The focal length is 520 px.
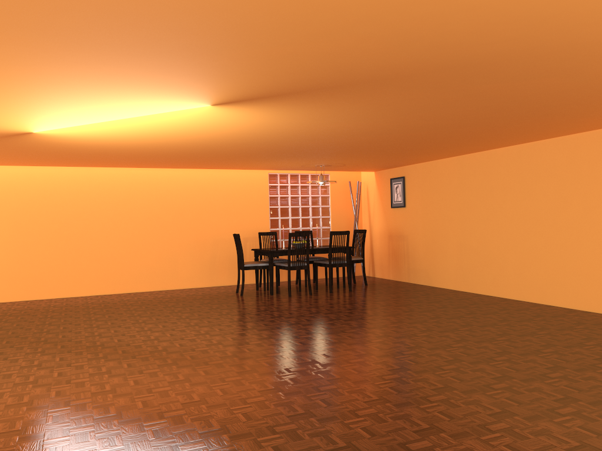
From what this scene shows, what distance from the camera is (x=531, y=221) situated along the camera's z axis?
557 centimetres

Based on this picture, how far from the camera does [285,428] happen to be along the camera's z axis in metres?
2.34

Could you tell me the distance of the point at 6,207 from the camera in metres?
6.72

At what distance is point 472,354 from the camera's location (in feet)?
11.5

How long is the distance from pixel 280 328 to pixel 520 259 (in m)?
2.88

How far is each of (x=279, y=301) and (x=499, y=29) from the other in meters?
4.45

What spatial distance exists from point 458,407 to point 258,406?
3.23 feet

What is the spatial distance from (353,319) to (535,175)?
2.50 meters

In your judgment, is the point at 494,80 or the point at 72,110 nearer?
the point at 494,80

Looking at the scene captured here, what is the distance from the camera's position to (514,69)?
9.13 ft

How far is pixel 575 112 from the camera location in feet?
13.1

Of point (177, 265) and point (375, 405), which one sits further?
point (177, 265)

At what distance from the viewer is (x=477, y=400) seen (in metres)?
2.64

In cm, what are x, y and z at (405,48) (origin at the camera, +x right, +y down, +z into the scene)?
(48, -82, 240)

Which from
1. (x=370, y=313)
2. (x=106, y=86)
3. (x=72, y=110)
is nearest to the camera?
(x=106, y=86)

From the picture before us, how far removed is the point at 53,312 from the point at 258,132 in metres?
3.21

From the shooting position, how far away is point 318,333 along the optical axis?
431 centimetres

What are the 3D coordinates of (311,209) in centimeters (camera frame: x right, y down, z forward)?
(18, -25, 846)

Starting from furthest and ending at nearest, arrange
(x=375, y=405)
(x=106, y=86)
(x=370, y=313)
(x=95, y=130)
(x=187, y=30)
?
(x=370, y=313) > (x=95, y=130) > (x=106, y=86) > (x=375, y=405) > (x=187, y=30)

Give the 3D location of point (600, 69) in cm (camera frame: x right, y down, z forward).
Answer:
(163, -85, 283)

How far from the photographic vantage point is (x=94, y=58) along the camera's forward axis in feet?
7.96

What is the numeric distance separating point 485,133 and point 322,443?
3645 millimetres

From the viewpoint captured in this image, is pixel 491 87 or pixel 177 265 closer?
pixel 491 87
